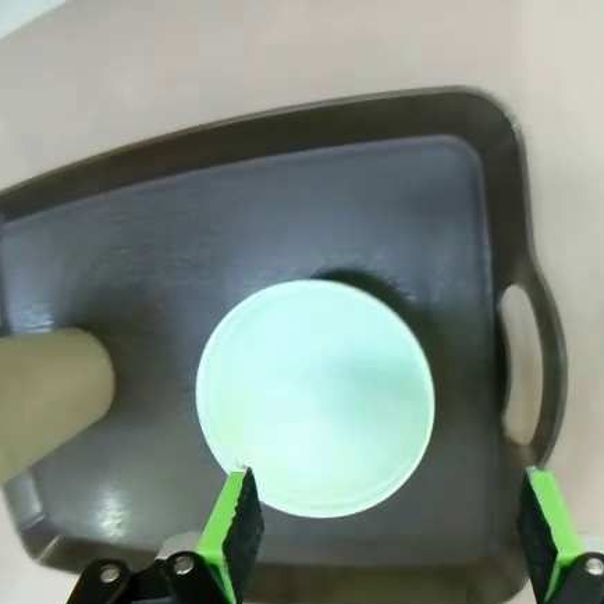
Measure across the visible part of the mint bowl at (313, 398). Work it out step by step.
True size ≈ 11.2 cm
Opposite edges: (224, 319), (410, 474)
Size in pixels = sqrt((410 - 224)^2 + (474 - 319)^2) = 242 px
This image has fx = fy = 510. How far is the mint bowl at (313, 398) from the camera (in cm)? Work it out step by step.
Distance = focal length * true size / size in pixels = 510 * 11.2 / 242 = 23.6 cm
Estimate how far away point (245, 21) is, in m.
0.259
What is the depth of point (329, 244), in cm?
27.4
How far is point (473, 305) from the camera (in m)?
0.270
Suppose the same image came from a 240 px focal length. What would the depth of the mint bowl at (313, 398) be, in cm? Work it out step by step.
Distance = focal length * true size / size in pixels = 240 * 11.2 / 242 = 11.1 cm
